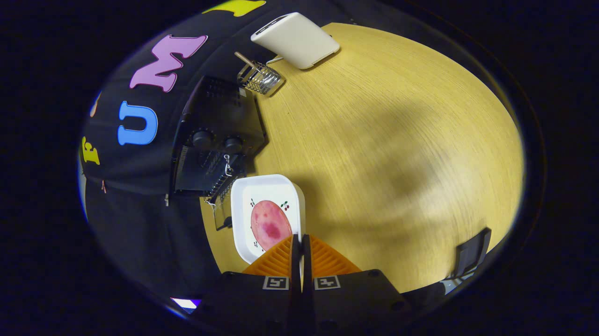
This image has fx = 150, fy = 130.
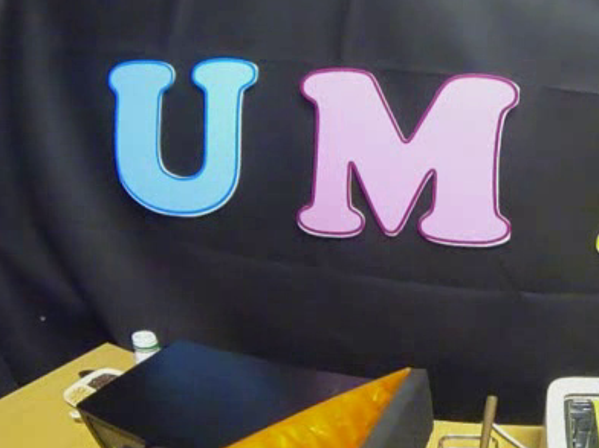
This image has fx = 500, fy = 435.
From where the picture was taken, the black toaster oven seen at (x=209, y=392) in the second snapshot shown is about 23.0 inches away.
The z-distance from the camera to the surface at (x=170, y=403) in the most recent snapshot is 21.9 inches.
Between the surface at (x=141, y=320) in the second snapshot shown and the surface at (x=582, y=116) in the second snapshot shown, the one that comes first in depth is the surface at (x=582, y=116) in the second snapshot shown.
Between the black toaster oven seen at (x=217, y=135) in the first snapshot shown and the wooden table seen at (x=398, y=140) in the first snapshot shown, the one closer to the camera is the wooden table.
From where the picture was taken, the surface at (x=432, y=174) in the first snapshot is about 5.2 inches away.
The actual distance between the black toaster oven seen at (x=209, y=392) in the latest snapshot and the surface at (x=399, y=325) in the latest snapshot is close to 16.9 inches.
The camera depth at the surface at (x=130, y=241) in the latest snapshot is 40.7 inches.
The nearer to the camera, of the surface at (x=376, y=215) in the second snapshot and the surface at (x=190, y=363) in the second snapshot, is the surface at (x=190, y=363) in the second snapshot.
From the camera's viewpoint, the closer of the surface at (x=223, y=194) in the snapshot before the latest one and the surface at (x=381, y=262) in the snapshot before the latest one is the surface at (x=381, y=262) in the snapshot before the latest one.
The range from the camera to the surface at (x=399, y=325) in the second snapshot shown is 34.9 inches.
